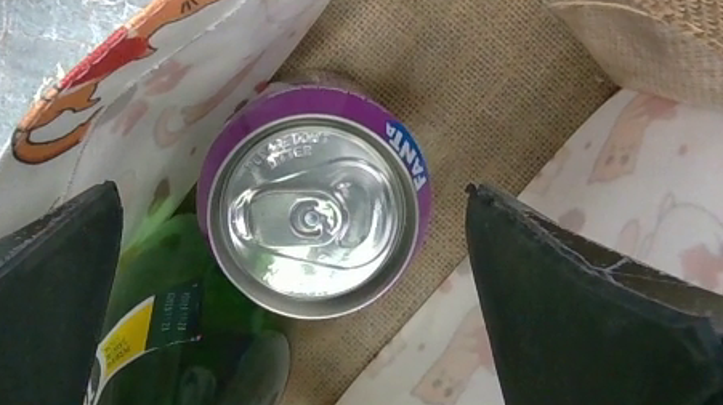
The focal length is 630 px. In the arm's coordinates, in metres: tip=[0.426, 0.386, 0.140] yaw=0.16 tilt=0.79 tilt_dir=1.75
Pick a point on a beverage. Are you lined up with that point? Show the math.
Beverage: pixel (311, 189)
Spot straight below the gripper: (292, 198)
Offset right in the image ~ 0.005 m
Offset up in the image ~ 0.002 m
Image right, in the arm's axes = (cos(yaw), sin(yaw)) = (cos(0.16), sin(0.16)) = (0.987, 0.159)
Image up, in the arm's axes = (-sin(yaw), cos(yaw)) = (-0.159, 0.987)
Move = offset right * image right + offset up * image up = 0.005 * (0.987, 0.159) + 0.002 * (-0.159, 0.987) = (0.005, 0.003) m
Goal = tip + move = (0.426, 0.386) + (0.005, 0.003) = (0.431, 0.389) m
Distance to move = sqrt(0.005**2 + 0.003**2) = 0.006 m
Lined up (within 0.02 m)? 0.006 < 0.02, so yes
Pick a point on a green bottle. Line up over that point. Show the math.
Green bottle: pixel (191, 368)
Spot straight below the gripper: (292, 198)
Offset right in the image ~ -0.025 m
Offset up in the image ~ -0.045 m
Image right, in the arm's axes = (cos(yaw), sin(yaw)) = (cos(0.16), sin(0.16)) = (0.987, 0.159)
Image up, in the arm's axes = (-sin(yaw), cos(yaw)) = (-0.159, 0.987)
Move = offset right * image right + offset up * image up = -0.025 * (0.987, 0.159) + (-0.045) * (-0.159, 0.987) = (-0.018, -0.048) m
Goal = tip + move = (0.426, 0.386) + (-0.018, -0.048) = (0.408, 0.338) m
Distance to move = sqrt((-0.018)**2 + (-0.048)**2) = 0.051 m
Already lined up (within 0.02 m)? 0.051 >= 0.02, so no
